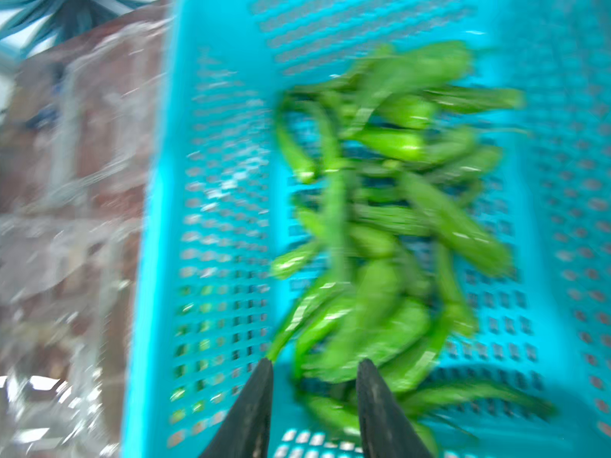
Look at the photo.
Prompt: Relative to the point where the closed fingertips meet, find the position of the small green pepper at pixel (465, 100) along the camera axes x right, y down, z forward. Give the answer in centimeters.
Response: (11.4, -13.8, 9.7)

